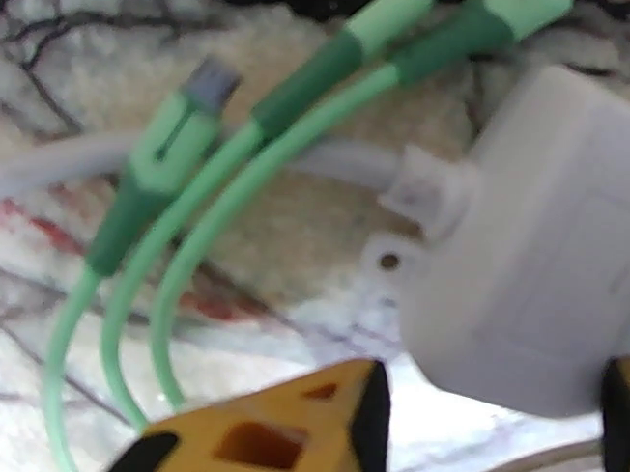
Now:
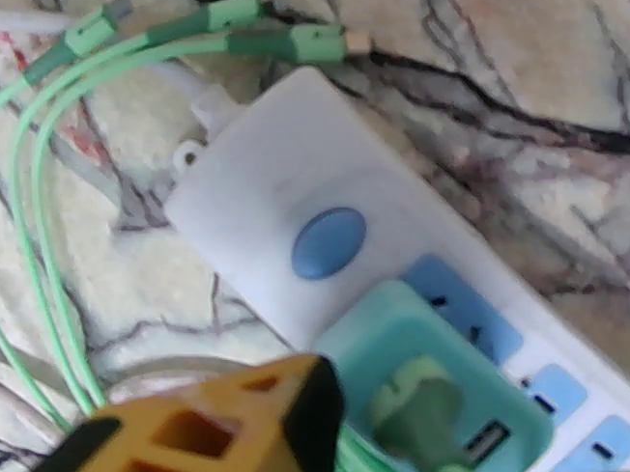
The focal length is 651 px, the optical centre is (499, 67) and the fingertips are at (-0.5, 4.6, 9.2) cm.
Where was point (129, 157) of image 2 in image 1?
[303, 297]
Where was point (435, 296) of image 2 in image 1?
out of view
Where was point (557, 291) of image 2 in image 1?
out of view
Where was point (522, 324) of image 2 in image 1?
out of view
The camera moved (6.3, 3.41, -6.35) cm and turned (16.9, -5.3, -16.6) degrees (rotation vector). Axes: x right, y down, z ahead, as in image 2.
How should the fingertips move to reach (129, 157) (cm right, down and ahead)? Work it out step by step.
Match in image 1: (303, 297)
Lens distortion: small
Corrected for the turn = (303, 297) rotated by (-16.9, 5.3, 16.6) degrees = (249, 461)
Shift in y = 461 - 157 = 304 px
Pixels from centre = 461 - 67 = 394 px
Depth = (focal length × move down - pixels from centre × move ahead) / shift = (651 × 3.41 - 394 × (-6.35)) / 304 = (2219.91 - (-2501.9)) / 304 = 4721.81 / 304 = 15.5 cm
Right of the camera ≈ -10.2 cm
Down from the camera ≈ 2.5 cm
Offset = (right, down, depth) - fingertips = (-10.2, 2.5, 15.5) - (-0.5, 4.6, 9.2) = (-9.7, -2.1, 6.3) cm
If I closed now, would that point be between the fingertips? no
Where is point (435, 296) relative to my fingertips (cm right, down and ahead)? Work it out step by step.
Match in image 1: out of view, so can't triangulate
Estimated depth ≈ 14.3 cm
Right of the camera ≈ -1.5 cm
Down from the camera ≈ 5.3 cm
Offset = (right, down, depth) - fingertips = (-1.5, 5.3, 14.3) - (-0.5, 4.6, 9.2) = (-1.0, 0.7, 5.1) cm
If I closed now, would that point be between the fingertips? no
